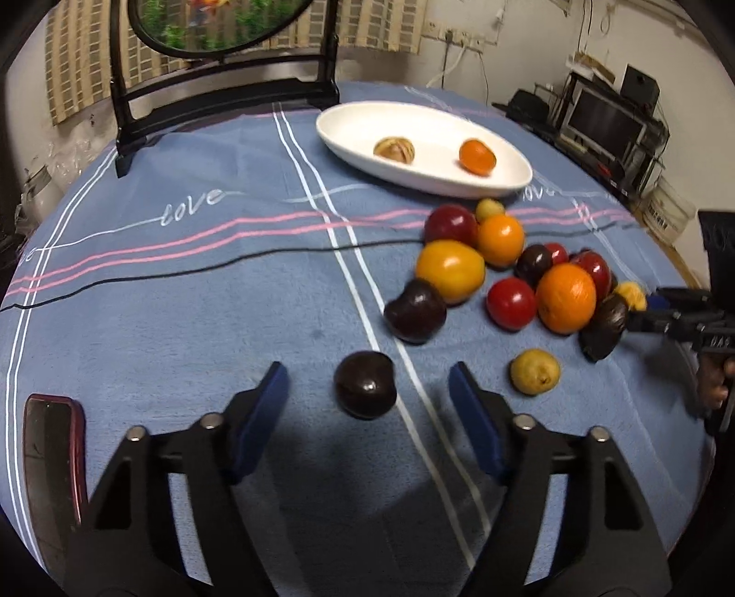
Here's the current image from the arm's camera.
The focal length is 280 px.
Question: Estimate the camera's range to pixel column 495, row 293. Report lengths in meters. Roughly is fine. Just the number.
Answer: 0.16

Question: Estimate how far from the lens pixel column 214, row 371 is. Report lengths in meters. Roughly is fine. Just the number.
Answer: 0.12

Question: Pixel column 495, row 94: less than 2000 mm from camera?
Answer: yes

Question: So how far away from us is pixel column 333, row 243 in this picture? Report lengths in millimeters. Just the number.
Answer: 190

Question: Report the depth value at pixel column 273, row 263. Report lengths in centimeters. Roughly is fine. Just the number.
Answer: 17

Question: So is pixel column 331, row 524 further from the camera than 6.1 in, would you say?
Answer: no

